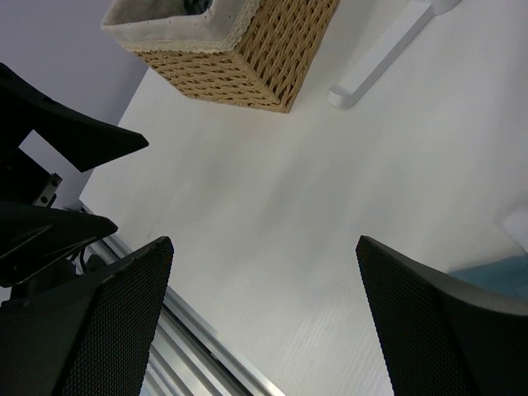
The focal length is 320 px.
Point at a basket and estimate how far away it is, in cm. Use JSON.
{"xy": [261, 74], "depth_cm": 40.5}
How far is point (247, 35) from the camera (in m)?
0.369
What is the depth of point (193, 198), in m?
0.521
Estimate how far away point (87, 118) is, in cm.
26.0
